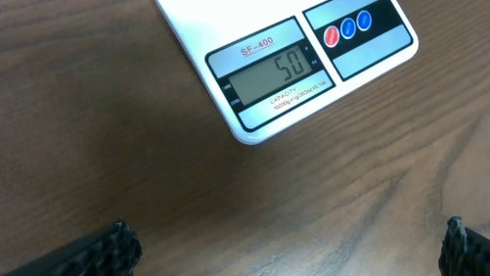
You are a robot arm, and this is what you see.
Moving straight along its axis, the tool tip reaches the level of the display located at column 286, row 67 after 13.1 cm.
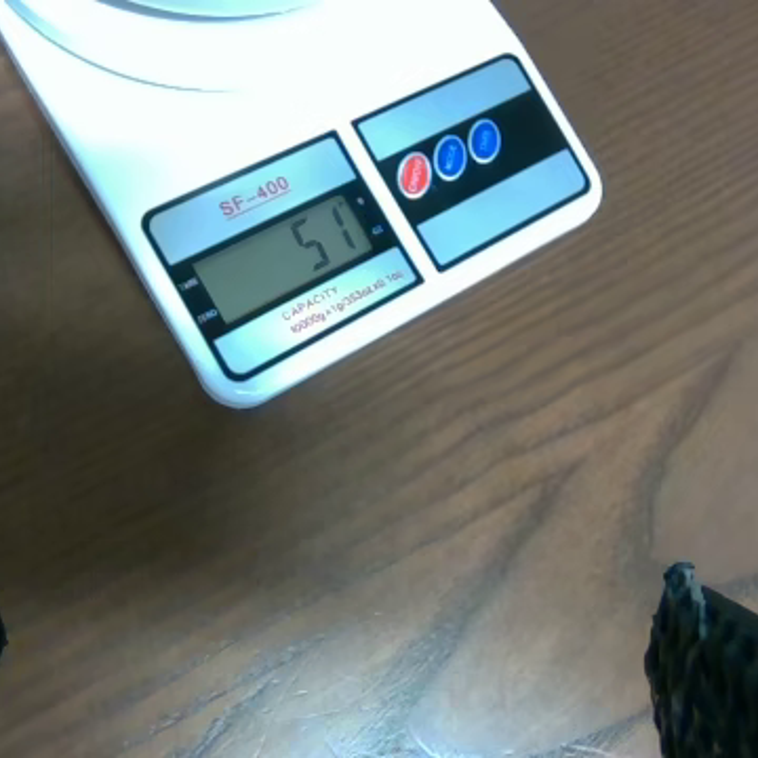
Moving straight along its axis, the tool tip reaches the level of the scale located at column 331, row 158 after 14.8 cm.
